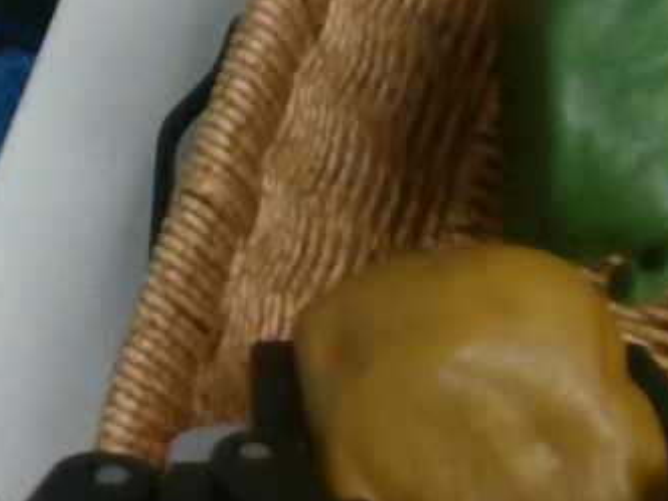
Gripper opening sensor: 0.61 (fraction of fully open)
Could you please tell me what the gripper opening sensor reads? The gripper opening sensor reads 0.61 of fully open.
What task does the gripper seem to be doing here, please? It seems to be picking up or placing a yellow, pepper-like item at a woven basket.
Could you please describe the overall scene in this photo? A shiny, lumpy yellow item that looks like a bell pepper is in front of the camera, between dark gripper parts. Behind it is a woven brown basket with a glossy green item at the right. A pale, smooth surface runs along the left side, and the picture is somewhat blurry.
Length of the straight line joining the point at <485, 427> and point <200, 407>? about 0.105 m
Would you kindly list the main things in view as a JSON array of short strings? ["yellow pepper-like item", "glossy green item", "woven brown basket", "black gripper parts", "pale smooth surface"]
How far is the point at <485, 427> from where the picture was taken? about 0.145 m
